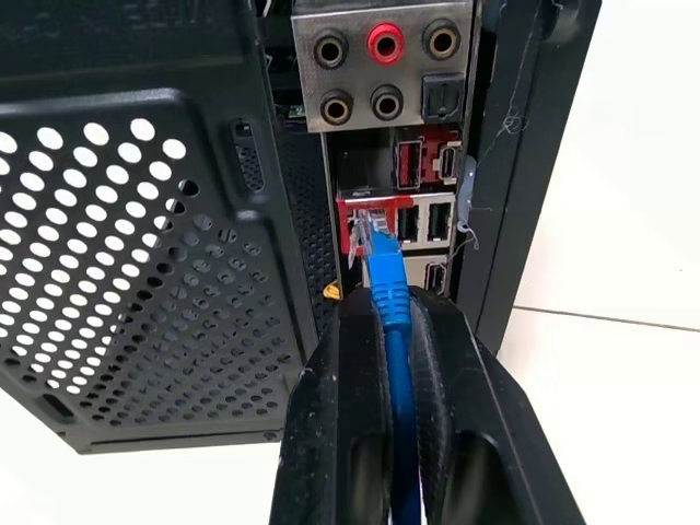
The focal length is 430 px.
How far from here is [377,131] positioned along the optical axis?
0.122 meters

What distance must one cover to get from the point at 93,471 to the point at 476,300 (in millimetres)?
186

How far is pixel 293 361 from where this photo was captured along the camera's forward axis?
161mm

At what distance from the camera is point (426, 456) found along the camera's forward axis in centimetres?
6.8

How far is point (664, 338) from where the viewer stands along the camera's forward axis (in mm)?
226

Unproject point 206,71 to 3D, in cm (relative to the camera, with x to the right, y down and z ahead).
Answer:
(-2.9, -4.0, 8.9)

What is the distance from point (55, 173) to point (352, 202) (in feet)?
0.242

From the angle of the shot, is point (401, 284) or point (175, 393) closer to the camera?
point (401, 284)

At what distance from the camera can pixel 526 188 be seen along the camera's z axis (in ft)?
0.377

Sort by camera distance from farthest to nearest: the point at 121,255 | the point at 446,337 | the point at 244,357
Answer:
1. the point at 244,357
2. the point at 121,255
3. the point at 446,337

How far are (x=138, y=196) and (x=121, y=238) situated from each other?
0.054ft

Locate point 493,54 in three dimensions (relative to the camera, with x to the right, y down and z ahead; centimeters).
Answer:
(3.3, -4.6, 9.4)

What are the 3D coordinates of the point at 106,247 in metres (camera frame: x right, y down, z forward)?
(-0.066, -0.004, 0.119)

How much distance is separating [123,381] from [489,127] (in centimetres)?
15.3

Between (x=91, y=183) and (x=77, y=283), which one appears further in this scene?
(x=77, y=283)

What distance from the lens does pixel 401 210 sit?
0.399 feet

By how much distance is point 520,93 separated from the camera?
0.324 ft

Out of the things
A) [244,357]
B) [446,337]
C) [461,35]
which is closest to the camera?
[446,337]

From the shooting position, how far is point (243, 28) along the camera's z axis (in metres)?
0.084

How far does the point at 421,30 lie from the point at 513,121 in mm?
31

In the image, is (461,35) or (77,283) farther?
(77,283)

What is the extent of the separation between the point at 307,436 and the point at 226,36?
2.98 inches

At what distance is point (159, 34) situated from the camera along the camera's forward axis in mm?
83
